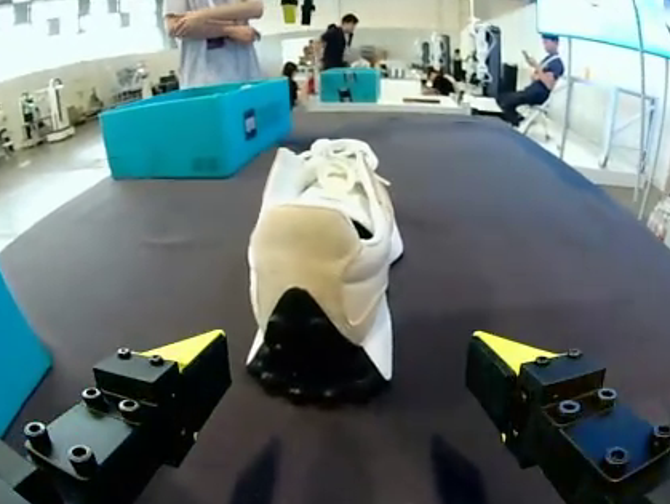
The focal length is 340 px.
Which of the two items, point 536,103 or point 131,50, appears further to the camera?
point 131,50

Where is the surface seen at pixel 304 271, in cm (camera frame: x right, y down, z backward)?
(-1.4, 0.9, -15.7)

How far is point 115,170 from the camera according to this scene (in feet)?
1.876

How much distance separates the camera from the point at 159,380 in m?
0.071

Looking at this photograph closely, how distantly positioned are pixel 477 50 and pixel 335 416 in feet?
14.225

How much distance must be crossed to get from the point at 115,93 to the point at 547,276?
7.471 m

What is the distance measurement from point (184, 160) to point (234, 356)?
16.70 inches

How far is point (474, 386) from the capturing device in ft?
0.355

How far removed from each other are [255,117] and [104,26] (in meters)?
6.976

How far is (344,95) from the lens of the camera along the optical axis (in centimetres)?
155.7

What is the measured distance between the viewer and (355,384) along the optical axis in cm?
18.7

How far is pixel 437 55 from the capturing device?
5.143 m

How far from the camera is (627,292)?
237 millimetres

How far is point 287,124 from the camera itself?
78.9 cm

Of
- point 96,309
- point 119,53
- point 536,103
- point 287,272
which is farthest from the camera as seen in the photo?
point 119,53

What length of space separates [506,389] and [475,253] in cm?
26.0

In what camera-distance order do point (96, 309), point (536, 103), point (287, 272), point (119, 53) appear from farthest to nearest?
1. point (119, 53)
2. point (536, 103)
3. point (96, 309)
4. point (287, 272)

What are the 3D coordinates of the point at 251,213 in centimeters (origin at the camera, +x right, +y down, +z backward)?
(-10.5, -4.7, -41.7)

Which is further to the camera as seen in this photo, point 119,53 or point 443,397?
point 119,53

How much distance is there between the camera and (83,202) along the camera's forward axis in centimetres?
48.5

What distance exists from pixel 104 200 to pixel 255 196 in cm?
28.7

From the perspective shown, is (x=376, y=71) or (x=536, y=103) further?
(x=536, y=103)

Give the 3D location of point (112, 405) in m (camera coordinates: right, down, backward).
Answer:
(-0.054, 0.039, -0.063)
